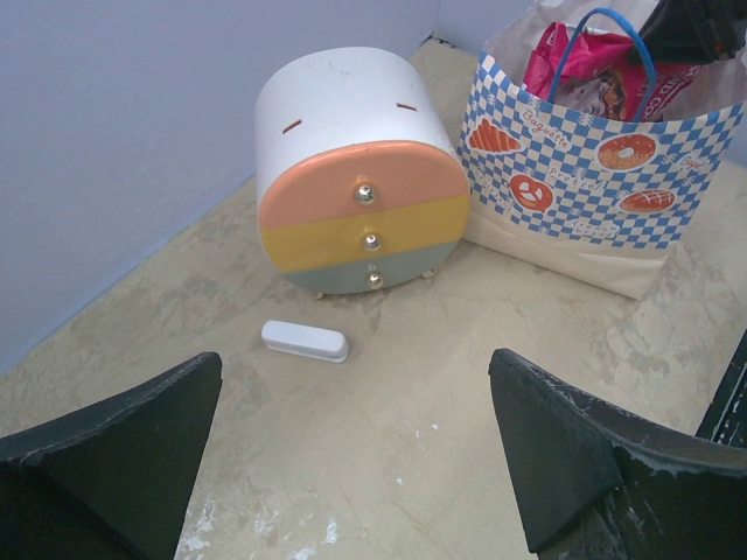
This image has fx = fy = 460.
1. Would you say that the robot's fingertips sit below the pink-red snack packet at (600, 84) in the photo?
yes
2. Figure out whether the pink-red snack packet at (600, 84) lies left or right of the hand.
right
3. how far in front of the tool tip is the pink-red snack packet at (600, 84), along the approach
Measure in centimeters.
37.2
